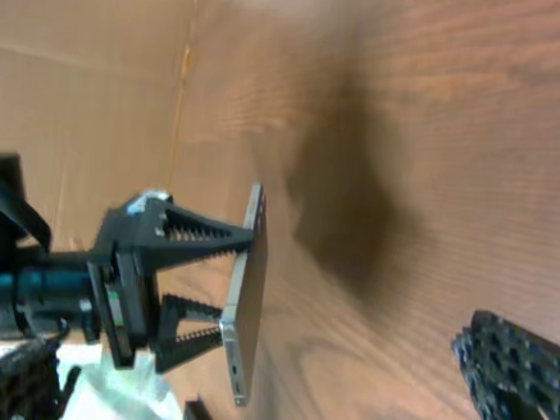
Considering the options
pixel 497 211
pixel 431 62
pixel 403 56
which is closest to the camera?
pixel 497 211

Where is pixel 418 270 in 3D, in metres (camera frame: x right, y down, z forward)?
(0.086, 0.038, 0.269)

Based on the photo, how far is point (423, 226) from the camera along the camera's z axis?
0.27m

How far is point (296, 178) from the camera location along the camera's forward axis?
0.42m

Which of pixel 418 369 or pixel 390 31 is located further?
pixel 390 31

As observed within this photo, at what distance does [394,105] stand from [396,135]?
0.075 feet

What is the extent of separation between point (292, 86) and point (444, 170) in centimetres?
22.8

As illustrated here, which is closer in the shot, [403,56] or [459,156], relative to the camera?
[459,156]

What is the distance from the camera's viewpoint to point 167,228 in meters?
0.28

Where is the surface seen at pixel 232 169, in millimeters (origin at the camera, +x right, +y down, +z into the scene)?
(-67, -56, 573)

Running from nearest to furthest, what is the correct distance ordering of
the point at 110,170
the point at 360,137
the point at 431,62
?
the point at 431,62 → the point at 360,137 → the point at 110,170

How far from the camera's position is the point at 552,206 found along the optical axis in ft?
0.67

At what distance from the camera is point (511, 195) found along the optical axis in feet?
0.73

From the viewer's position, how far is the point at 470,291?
0.24 metres

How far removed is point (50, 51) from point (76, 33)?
61 mm

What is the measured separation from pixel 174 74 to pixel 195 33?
0.09 m

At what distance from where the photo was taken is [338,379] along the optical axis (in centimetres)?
32.6

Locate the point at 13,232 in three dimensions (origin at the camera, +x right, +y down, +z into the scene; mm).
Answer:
(-174, 15, 256)

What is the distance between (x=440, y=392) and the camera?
0.807 feet

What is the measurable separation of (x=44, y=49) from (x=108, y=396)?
2.430ft

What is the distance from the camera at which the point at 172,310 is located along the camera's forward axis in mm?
328

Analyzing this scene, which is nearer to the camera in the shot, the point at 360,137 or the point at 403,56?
the point at 403,56

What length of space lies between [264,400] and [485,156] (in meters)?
0.32
